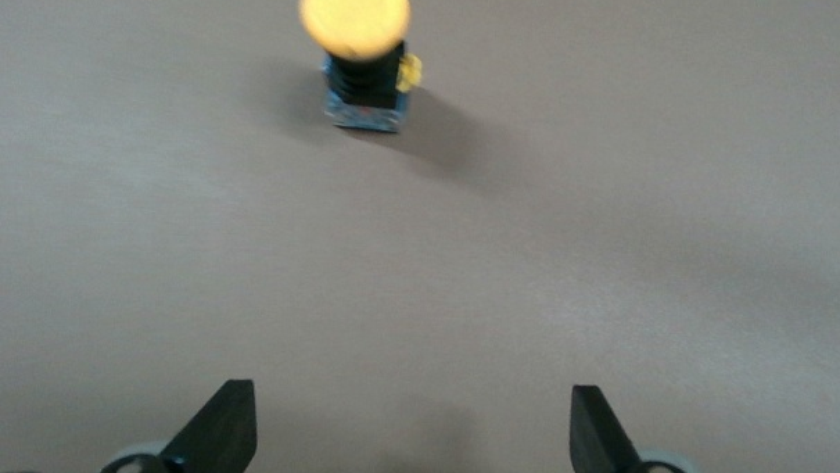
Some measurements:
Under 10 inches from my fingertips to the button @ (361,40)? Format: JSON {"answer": true}
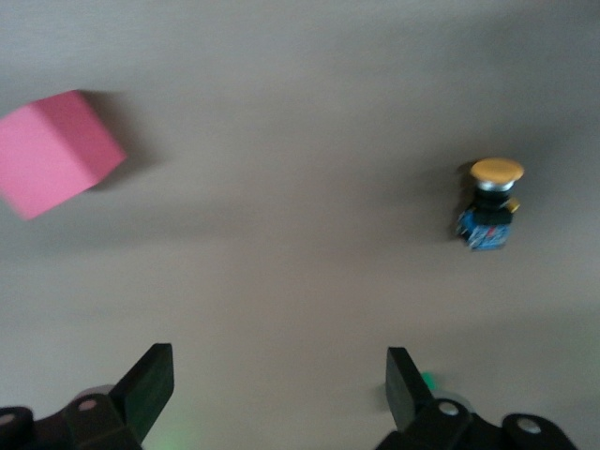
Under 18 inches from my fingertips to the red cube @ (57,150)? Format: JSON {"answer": true}
